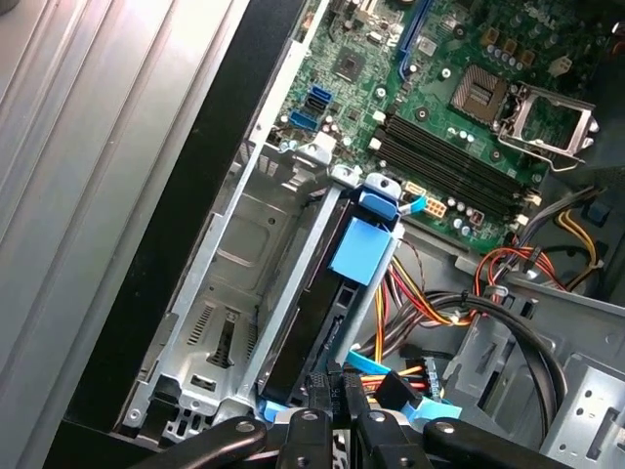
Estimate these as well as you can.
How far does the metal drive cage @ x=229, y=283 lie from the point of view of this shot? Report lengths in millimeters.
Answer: I'd estimate 322 mm.
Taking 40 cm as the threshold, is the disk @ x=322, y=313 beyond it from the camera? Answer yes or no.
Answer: no
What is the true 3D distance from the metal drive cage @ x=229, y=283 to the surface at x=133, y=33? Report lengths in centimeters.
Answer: Best guess: 21.2 cm.
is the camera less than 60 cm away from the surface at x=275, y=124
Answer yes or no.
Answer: yes
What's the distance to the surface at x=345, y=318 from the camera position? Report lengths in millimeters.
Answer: It's roughly 184 mm from the lens.
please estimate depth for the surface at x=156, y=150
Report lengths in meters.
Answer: Roughly 0.311 m.
